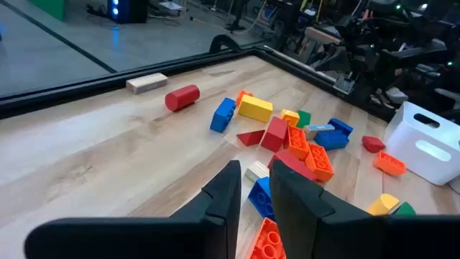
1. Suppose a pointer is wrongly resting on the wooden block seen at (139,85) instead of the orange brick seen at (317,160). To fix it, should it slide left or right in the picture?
right
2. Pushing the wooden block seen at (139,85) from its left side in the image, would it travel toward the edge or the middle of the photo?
the middle
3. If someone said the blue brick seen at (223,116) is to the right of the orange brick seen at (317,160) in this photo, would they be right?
no
